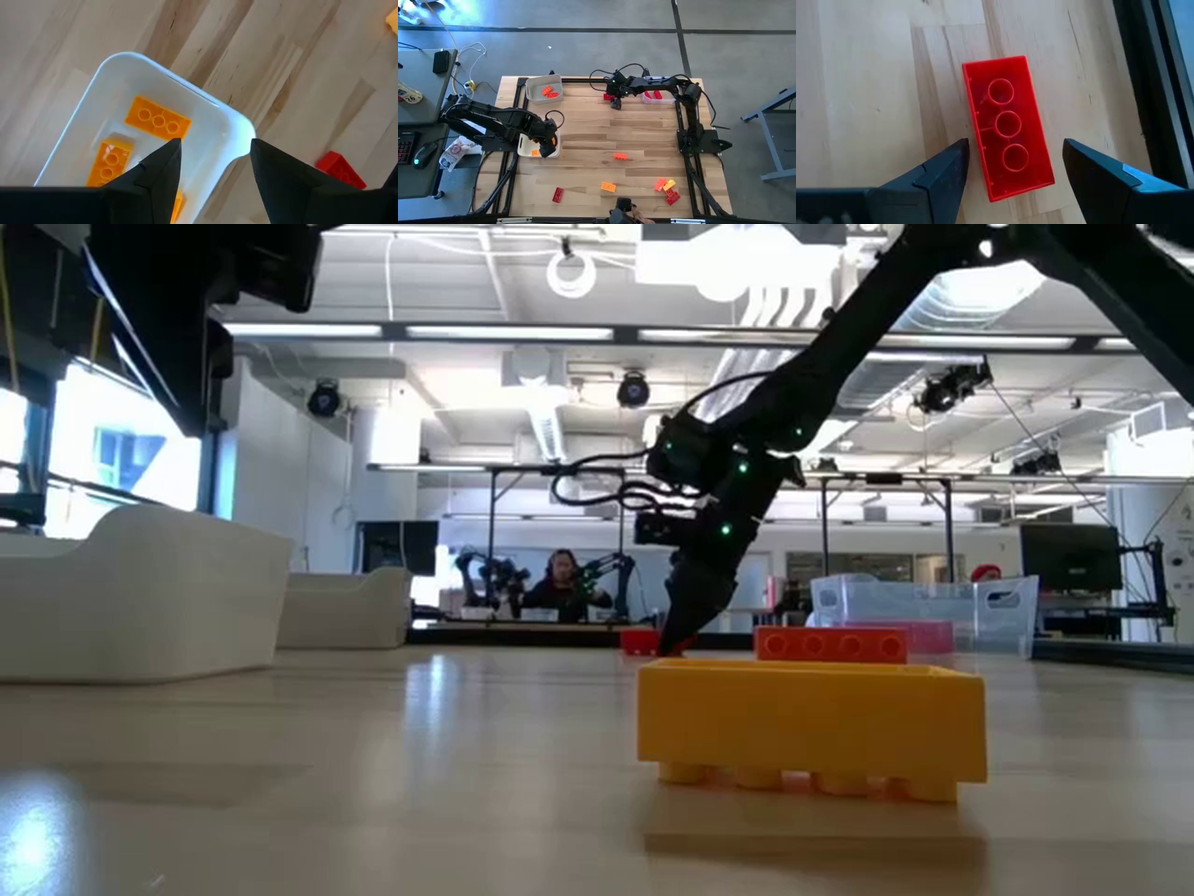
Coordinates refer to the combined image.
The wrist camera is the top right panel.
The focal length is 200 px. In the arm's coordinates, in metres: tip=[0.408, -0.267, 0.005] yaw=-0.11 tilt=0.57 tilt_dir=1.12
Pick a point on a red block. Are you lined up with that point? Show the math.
Red block: pixel (1009, 127)
Spot straight below the gripper: (1018, 147)
Offset right in the picture ≈ -0.009 m
Offset up in the picture ≈ 0.009 m
Picture right, in the arm's axes = (cos(yaw), sin(yaw)) = (cos(-0.11), sin(-0.11)) = (0.994, -0.110)
Picture up, in the arm's axes = (-sin(yaw), cos(yaw)) = (0.110, 0.994)
Move = offset right × picture right + offset up × picture up = -0.009 × (0.994, -0.110) + 0.009 × (0.110, 0.994) = (-0.008, 0.010) m
New position = tip + move = (0.408, -0.267) + (-0.008, 0.010) = (0.400, -0.257) m
Distance to move = √((-0.008)² + 0.010²) = 0.013 m
Lined up (within 0.02 m)? 0.013 < 0.02, so yes
